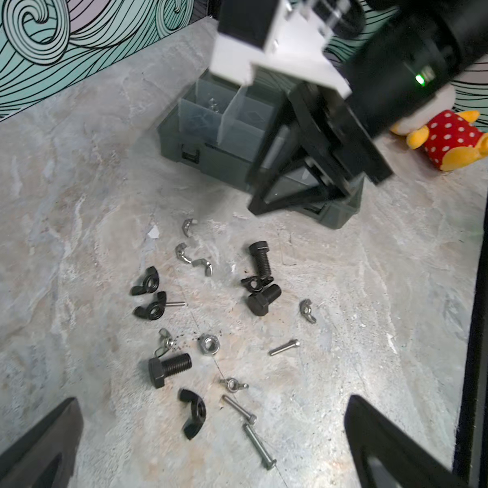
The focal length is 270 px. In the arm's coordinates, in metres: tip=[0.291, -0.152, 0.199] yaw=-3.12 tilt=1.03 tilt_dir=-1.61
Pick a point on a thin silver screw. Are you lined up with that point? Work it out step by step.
Thin silver screw: at (269, 463)
Going straight down, the gripper lands at: (197, 420)
Error right in the image ≈ 0.065 m
Error up in the image ≈ -0.032 m
Image right, in the arm's axes = (cos(yaw), sin(yaw)) = (cos(-3.12), sin(-3.12)) = (-1.000, -0.022)
Image up, in the arm's axes = (-sin(yaw), cos(yaw)) = (0.022, -1.000)
Move = error right × image right + error up × image up = 0.065 × (-1.000, -0.022) + (-0.032) × (0.022, -1.000) = (-0.066, 0.031) m
New position = tip + move = (0.291, -0.152) + (-0.066, 0.031) = (0.225, -0.121) m
Length of the move = √((-0.066)² + 0.031²) = 0.073 m
Lined up (within 0.02 m)? 0.073 ≥ 0.02, so no
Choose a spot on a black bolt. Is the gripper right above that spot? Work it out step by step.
Black bolt: at (175, 364)
Going straight down, the gripper lands at: (197, 420)
Error right in the image ≈ -0.024 m
Error up in the image ≈ 0.044 m
Image right, in the arm's axes = (cos(yaw), sin(yaw)) = (cos(-3.12), sin(-3.12)) = (-1.000, -0.022)
Image up, in the arm's axes = (-sin(yaw), cos(yaw)) = (0.022, -1.000)
Move = error right × image right + error up × image up = -0.024 × (-1.000, -0.022) + 0.044 × (0.022, -1.000) = (0.025, -0.043) m
New position = tip + move = (0.291, -0.152) + (0.025, -0.043) = (0.316, -0.195) m
Length of the move = √(0.025² + (-0.043)²) = 0.050 m
Lined up (within 0.02 m)? 0.050 ≥ 0.02, so no
